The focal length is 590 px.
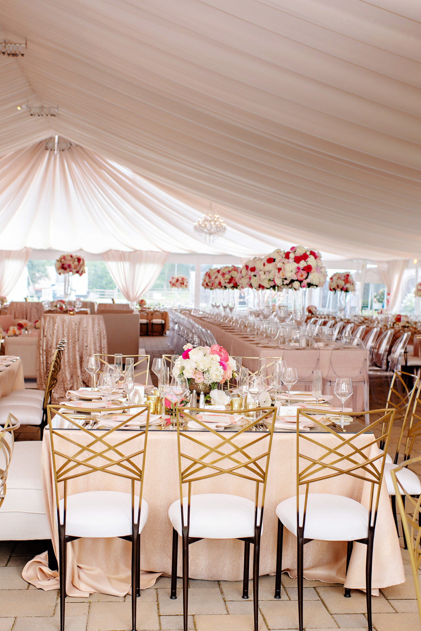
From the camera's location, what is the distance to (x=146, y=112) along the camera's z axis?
6060 mm

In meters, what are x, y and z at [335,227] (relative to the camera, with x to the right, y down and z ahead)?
(1.98, -1.39, 9.42)

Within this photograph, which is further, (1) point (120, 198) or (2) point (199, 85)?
(1) point (120, 198)

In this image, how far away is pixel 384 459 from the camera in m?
2.42

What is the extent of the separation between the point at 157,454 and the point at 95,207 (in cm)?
1337

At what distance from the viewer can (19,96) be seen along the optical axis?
25.5 feet

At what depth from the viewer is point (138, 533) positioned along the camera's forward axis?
242cm

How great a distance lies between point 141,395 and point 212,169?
16.2 ft

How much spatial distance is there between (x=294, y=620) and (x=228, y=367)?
124 centimetres

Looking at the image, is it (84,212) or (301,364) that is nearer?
(301,364)

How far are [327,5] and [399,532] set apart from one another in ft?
9.49

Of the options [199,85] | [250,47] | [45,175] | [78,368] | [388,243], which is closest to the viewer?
[250,47]

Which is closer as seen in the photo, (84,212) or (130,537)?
(130,537)

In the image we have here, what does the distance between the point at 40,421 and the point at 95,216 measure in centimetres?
1204

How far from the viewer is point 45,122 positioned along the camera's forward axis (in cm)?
972

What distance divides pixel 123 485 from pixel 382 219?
5.88 m

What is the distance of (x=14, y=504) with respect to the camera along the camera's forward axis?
2.78 meters

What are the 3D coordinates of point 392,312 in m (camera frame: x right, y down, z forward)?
(5.46, -0.08, 17.87)

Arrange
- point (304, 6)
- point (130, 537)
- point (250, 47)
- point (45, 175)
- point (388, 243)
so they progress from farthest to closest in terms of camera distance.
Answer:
point (45, 175) > point (388, 243) > point (250, 47) > point (304, 6) > point (130, 537)

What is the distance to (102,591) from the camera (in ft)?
8.88

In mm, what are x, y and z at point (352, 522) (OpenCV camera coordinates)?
(595, 869, 2473)

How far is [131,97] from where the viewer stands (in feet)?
19.0

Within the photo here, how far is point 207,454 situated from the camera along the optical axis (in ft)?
7.77
